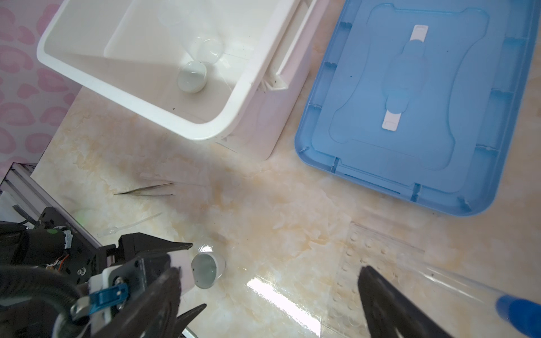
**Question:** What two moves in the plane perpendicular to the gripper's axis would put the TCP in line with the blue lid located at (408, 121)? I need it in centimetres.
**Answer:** 19.9 cm to the right; 2.4 cm up

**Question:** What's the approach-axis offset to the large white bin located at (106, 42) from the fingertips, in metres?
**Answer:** 0.293 m

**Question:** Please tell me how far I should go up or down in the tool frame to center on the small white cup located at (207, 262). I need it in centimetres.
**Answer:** 14.5 cm down

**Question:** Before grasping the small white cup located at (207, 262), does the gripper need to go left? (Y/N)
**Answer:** Y

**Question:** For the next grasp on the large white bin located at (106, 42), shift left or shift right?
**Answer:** left

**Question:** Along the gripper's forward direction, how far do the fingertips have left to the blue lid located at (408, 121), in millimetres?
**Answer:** 201 mm

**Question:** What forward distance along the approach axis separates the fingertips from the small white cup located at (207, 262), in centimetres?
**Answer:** 12.5 cm

